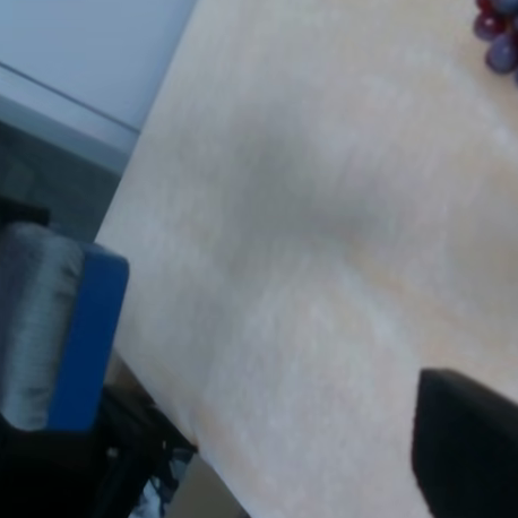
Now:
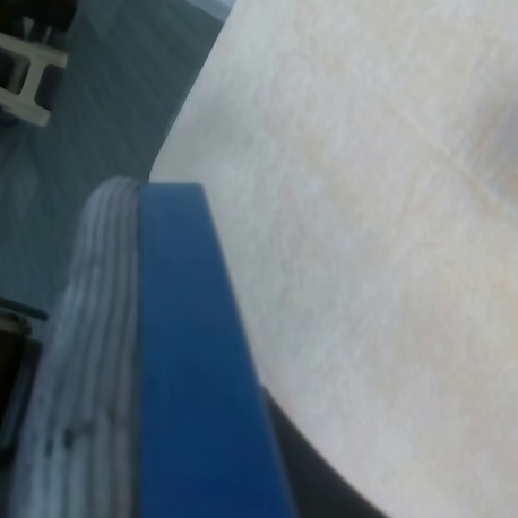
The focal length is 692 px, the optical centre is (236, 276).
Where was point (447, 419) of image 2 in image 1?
[332, 384]
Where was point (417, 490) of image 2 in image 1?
[319, 439]
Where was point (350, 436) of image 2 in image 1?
[270, 420]
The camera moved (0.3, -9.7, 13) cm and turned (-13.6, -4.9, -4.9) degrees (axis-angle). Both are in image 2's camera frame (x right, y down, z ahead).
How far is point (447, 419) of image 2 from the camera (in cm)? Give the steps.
In image 1: (332, 384)
Lens distortion: small
Corrected for the turn = (332, 384) rotated by (13.6, 4.9, 4.9) degrees = (389, 230)
Disparity in y = 230 - 419 = -189 px
Pixels from centre = 230 - 276 = -46 px
Depth = (focal length * move down - pixels from centre * move ahead) / disparity = (692 * (-9.7) - (-46) * 13) / (-189) = (-6712.4 - (-598)) / (-189) = -6114.4 / (-189) = 32.4 cm
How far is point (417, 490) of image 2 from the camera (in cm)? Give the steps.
In image 1: (319, 439)
Lens distortion: small
Corrected for the turn = (319, 439) rotated by (13.6, 4.9, 4.9) degrees = (370, 282)
Disparity in y = 282 - 490 = -208 px
Pixels from centre = 282 - 276 = 6 px
Depth = (focal length * move down - pixels from centre * move ahead) / disparity = (692 * (-9.7) - 6 * 13) / (-208) = (-6712.4 - 78) / (-208) = -6790.4 / (-208) = 32.6 cm
